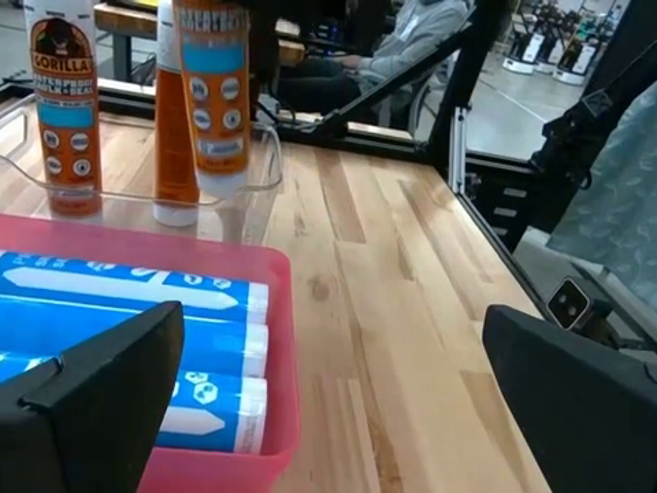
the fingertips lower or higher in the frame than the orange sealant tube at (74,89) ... lower
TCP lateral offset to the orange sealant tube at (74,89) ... left: 200 mm
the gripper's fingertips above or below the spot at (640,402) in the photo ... above
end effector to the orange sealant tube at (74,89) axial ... 288 mm
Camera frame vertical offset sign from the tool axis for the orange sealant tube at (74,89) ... up
